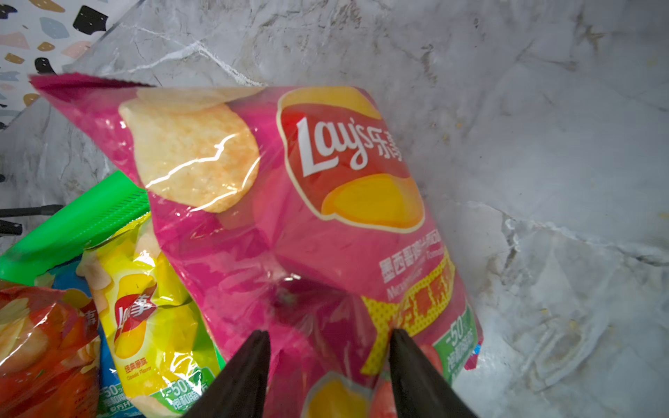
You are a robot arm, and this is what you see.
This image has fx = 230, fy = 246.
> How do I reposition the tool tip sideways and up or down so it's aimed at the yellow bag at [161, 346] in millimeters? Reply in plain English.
Shift 146 mm left and 101 mm down.
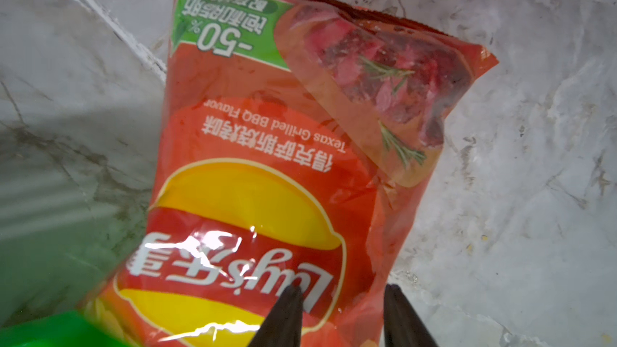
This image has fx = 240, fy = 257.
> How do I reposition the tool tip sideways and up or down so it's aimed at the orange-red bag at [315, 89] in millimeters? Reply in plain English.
Shift 11 mm left and 69 mm up.
